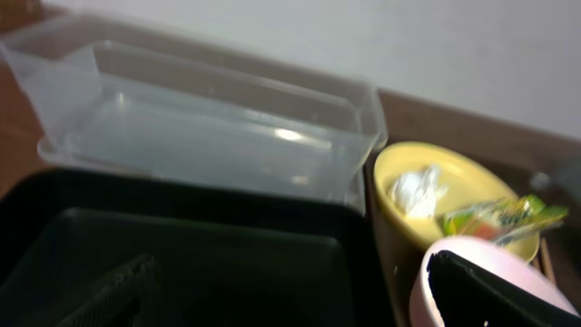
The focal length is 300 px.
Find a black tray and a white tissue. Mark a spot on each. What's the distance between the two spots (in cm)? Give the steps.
Black tray: at (269, 262), depth: about 24.3 cm
White tissue: at (418, 192), depth: about 31.3 cm
Gap across the image: about 16.2 cm
Depth gap = 31.3 - 24.3 = 7.0 cm
Straight-line distance = sqrt(gap across the image^2 + depth gap^2) = sqrt(16.2^2 + 7.0^2) = 17.6 cm
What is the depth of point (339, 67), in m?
0.56
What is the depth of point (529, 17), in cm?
46.9
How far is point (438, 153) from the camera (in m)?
0.39
